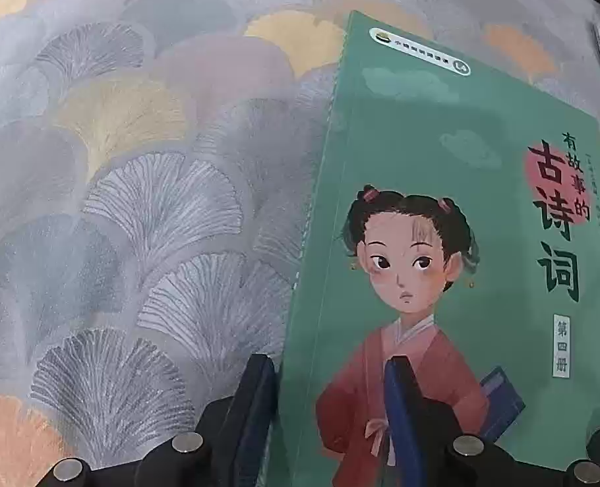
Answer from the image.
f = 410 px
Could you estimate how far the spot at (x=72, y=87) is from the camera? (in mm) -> 143
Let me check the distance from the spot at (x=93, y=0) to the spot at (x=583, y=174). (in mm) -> 275
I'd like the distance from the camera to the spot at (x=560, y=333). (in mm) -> 140
